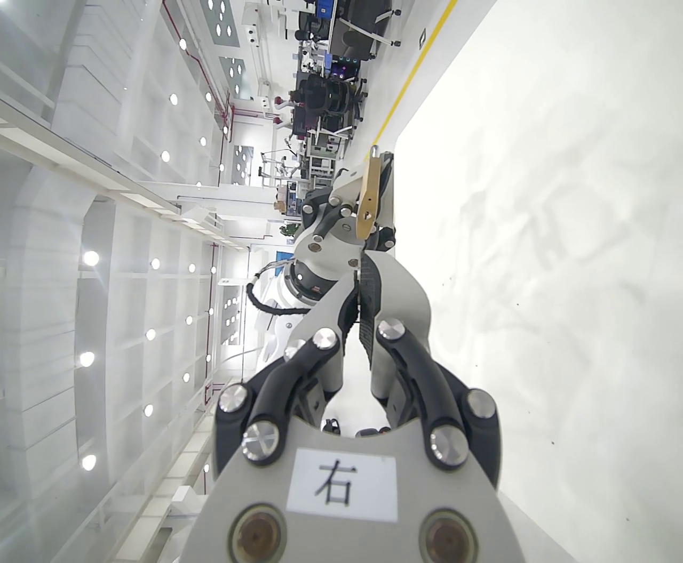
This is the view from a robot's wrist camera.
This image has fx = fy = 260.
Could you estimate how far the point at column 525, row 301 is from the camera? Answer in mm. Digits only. 261
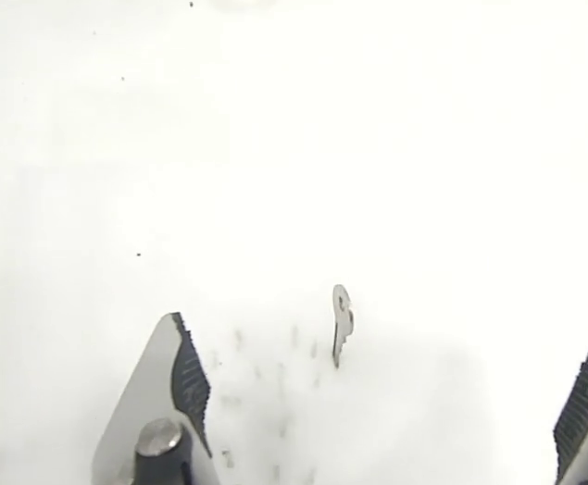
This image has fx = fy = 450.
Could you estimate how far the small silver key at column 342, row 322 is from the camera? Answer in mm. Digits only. 178
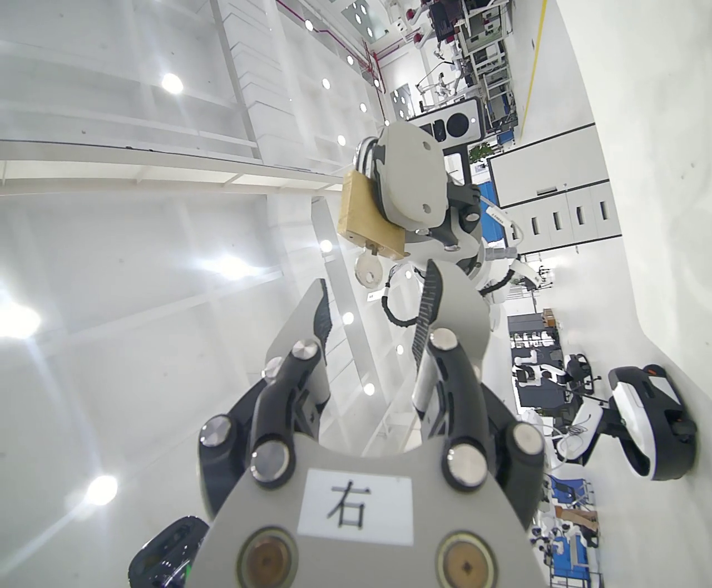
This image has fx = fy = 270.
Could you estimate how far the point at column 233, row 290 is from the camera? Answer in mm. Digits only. 4189
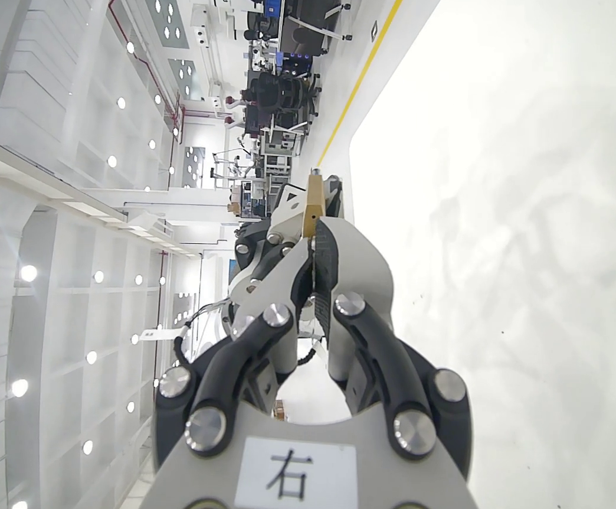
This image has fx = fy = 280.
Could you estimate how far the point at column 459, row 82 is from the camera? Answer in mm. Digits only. 281
